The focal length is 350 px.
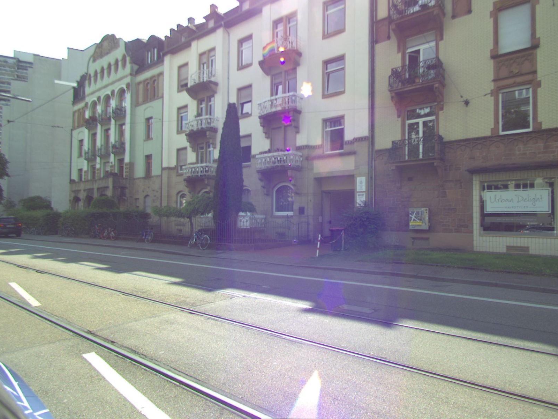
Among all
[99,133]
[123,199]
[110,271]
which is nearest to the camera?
[110,271]

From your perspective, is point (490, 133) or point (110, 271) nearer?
point (110, 271)

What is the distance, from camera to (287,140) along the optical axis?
22238 mm

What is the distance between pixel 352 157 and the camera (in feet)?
63.0

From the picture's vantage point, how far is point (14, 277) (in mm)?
8933

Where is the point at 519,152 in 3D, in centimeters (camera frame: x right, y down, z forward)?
(1022, -233, 1444)

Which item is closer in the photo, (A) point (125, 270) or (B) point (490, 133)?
(A) point (125, 270)

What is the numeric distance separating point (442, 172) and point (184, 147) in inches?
821

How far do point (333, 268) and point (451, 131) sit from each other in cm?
957

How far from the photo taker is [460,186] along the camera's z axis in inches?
624

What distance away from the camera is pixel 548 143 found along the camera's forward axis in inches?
545

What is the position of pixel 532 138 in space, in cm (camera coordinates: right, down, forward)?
(1054, -287, 1417)

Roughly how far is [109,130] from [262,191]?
76.4 feet

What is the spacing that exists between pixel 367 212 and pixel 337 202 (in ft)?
20.8

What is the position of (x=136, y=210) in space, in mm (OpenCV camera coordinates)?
(-11718, 94, 29129)

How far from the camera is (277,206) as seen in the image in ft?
76.1

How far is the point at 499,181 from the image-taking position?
15.4m

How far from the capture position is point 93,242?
77.7ft

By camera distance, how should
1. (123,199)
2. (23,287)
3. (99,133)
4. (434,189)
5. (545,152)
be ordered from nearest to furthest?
1. (23,287)
2. (545,152)
3. (434,189)
4. (123,199)
5. (99,133)

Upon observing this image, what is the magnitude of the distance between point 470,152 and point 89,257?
17195 millimetres

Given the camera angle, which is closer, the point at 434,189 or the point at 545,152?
the point at 545,152

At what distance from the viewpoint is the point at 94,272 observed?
32.5ft

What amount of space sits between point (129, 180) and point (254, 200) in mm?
16235
